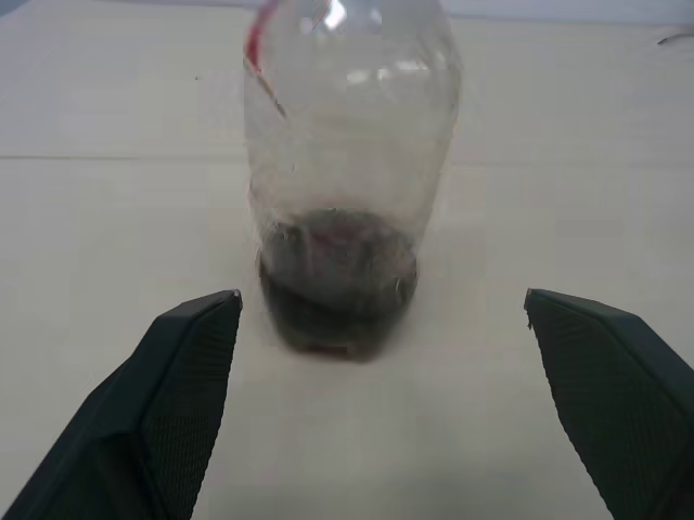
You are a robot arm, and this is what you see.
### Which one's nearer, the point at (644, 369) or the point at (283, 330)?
the point at (644, 369)

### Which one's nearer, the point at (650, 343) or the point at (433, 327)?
the point at (650, 343)

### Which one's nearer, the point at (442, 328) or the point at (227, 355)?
the point at (227, 355)

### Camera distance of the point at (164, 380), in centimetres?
6.3 cm

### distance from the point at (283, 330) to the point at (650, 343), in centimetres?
12.9 cm

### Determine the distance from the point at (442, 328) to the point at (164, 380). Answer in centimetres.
13.3 cm

